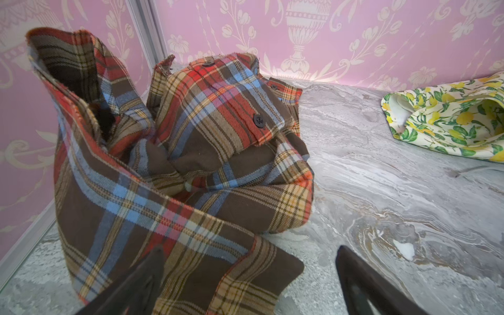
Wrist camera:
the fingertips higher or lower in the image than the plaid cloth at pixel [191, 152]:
lower
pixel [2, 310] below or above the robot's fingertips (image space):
below
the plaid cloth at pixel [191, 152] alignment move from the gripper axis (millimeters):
49 to the left and 22 up
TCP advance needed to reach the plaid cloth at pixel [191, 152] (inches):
3
